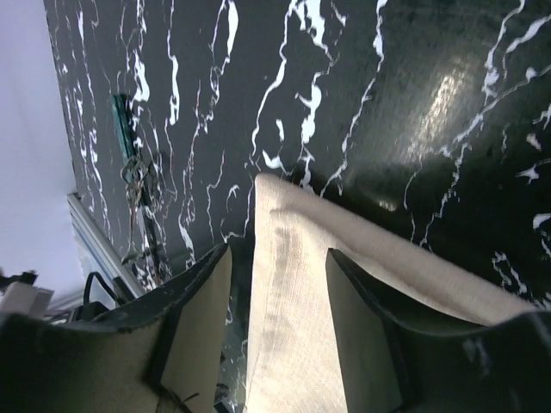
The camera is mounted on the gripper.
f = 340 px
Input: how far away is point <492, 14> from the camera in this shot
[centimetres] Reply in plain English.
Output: It's about 10.4 cm away.
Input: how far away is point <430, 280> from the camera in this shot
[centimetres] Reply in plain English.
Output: It's about 13.2 cm away.
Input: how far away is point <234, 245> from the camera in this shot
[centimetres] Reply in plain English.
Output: It's about 25.6 cm away.
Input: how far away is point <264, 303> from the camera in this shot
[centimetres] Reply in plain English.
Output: It's about 21.4 cm away.
